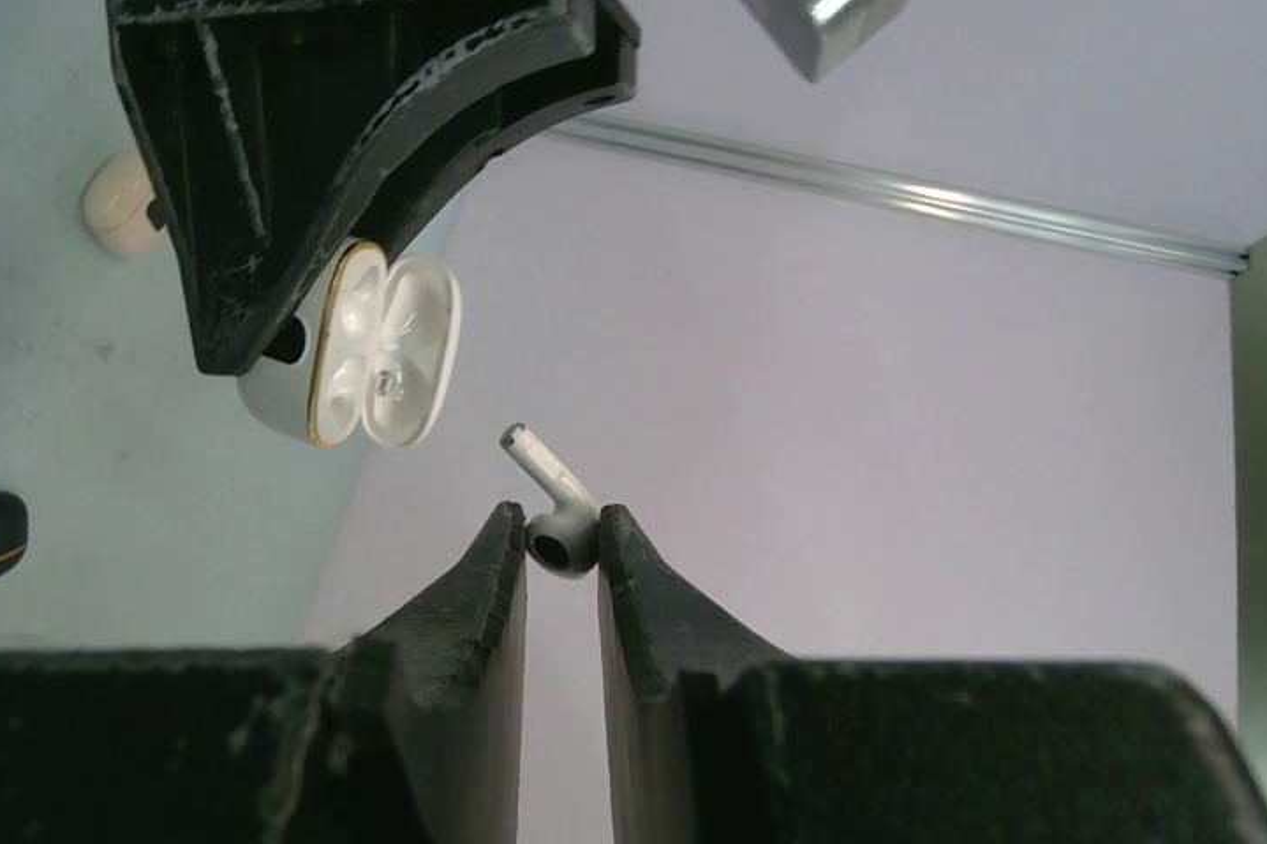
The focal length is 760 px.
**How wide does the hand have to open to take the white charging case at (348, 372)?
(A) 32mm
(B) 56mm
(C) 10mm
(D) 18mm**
B

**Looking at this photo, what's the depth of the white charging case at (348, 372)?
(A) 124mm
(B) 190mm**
B

